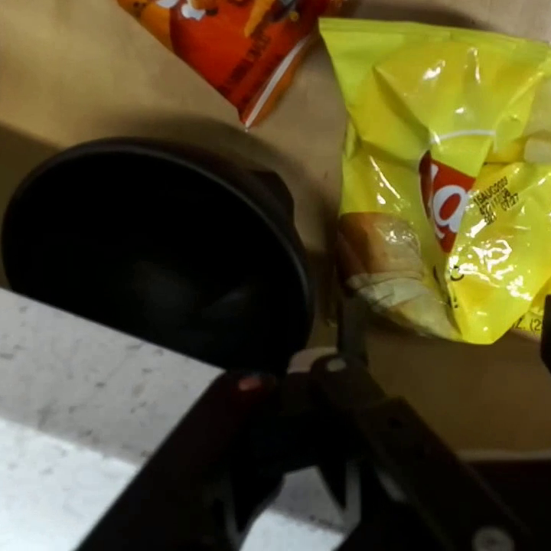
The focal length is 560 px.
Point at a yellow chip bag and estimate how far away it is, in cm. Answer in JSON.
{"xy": [476, 115], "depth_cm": 19.4}
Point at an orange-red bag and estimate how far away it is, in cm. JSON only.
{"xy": [242, 40], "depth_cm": 19.1}
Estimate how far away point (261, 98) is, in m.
0.208
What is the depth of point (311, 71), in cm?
22.4
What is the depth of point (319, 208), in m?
0.254
